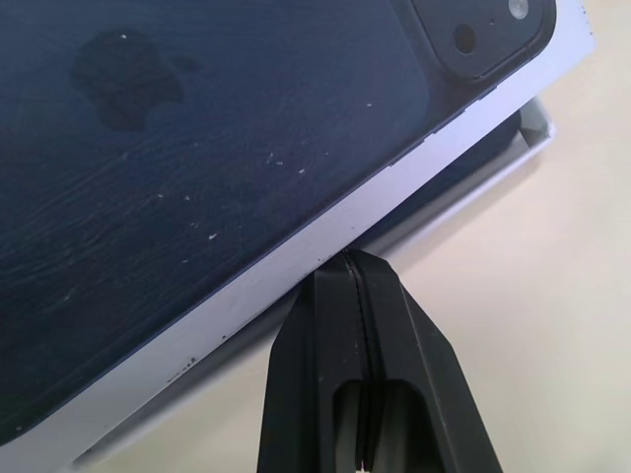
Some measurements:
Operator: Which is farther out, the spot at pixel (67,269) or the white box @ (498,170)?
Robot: The white box @ (498,170) is the more distant one.
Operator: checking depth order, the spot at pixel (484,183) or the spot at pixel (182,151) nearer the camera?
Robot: The spot at pixel (182,151) is closest.
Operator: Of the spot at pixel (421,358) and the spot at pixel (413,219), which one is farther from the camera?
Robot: The spot at pixel (413,219), it's more distant.
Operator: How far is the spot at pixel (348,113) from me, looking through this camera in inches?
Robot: I'd estimate 3.3 inches.
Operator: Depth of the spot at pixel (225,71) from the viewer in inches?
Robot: Roughly 3.0 inches from the viewpoint.
